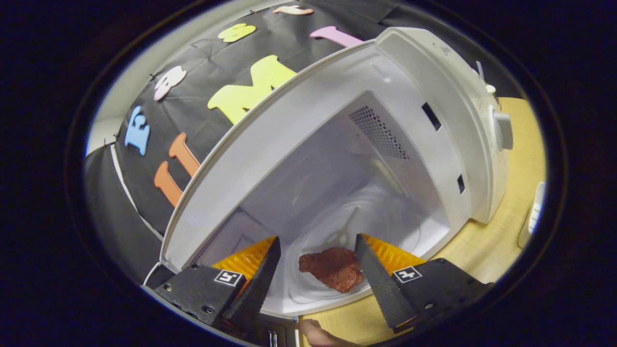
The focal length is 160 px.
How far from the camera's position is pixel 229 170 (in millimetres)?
77

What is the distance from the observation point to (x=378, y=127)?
10.8 centimetres

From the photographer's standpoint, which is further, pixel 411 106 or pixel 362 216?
pixel 362 216

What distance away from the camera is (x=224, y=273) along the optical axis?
67 mm

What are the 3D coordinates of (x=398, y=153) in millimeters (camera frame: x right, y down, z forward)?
(74, -23, 114)

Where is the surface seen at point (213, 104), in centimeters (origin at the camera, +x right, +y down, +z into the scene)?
(-37.2, -31.5, 44.6)

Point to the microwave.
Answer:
(434, 86)

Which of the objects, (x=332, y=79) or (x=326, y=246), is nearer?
(x=332, y=79)

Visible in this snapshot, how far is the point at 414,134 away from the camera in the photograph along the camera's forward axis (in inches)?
3.25

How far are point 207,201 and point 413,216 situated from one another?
0.748 feet

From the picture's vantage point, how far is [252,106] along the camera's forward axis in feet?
1.507

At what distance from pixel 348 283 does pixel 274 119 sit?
214 millimetres

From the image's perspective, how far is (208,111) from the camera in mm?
448

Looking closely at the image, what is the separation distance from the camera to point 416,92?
0.071m

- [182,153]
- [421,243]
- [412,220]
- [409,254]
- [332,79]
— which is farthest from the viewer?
[182,153]

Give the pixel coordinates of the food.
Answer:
(332, 267)

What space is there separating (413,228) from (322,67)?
0.710 ft

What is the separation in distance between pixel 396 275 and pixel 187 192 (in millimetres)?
142

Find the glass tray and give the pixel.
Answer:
(400,227)

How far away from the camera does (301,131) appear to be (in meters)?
0.076
